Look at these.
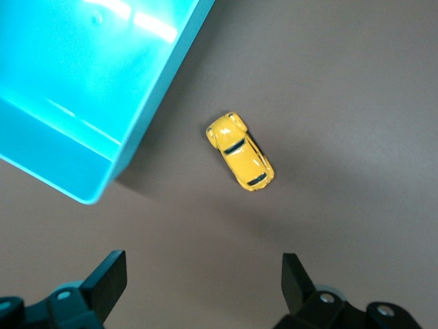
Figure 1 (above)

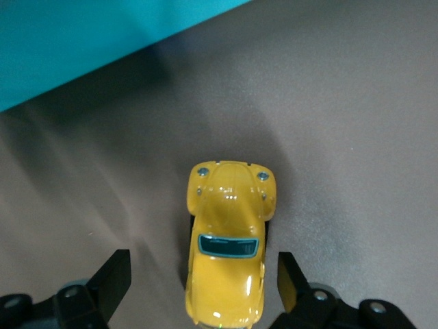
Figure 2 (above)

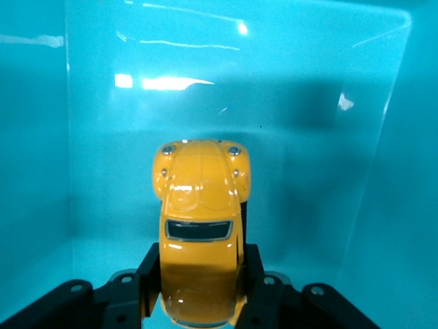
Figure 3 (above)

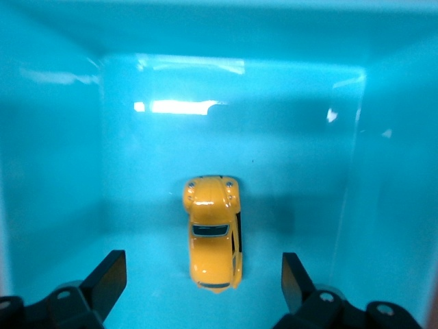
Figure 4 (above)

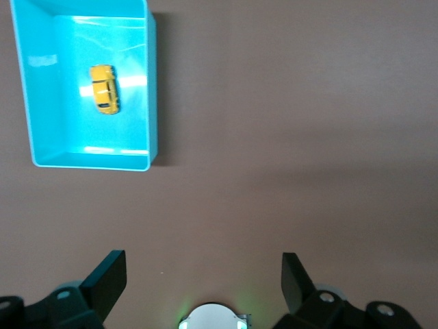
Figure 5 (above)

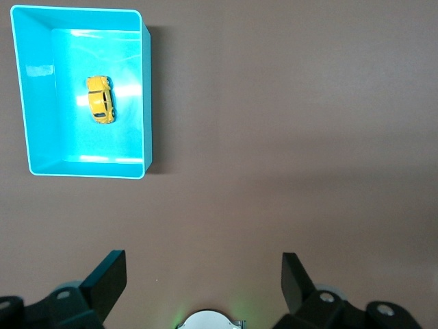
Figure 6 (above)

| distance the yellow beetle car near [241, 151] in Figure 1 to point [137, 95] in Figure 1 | 5.9 inches. |
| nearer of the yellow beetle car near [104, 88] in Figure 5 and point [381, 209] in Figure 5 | The yellow beetle car near [104, 88] in Figure 5. |
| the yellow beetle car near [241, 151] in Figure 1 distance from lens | 12.7 inches. |
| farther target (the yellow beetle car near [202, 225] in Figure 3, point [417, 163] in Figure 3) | Point [417, 163] in Figure 3. |
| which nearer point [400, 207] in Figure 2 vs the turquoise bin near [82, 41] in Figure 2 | The turquoise bin near [82, 41] in Figure 2. |
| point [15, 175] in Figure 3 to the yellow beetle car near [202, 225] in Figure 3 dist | 4.4 inches. |
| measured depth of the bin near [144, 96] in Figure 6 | 21.7 inches. |
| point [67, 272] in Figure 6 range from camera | 27.7 inches. |
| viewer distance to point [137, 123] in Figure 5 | 24.2 inches. |
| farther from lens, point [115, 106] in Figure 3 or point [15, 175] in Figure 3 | Point [115, 106] in Figure 3. |
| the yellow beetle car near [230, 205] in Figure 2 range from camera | 5.2 inches. |
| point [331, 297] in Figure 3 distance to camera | 4.1 inches. |
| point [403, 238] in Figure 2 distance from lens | 6.2 inches. |
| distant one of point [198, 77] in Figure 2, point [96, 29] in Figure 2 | Point [198, 77] in Figure 2. |
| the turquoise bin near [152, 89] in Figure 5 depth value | 21.5 inches. |
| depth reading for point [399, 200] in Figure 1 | 14.2 inches. |
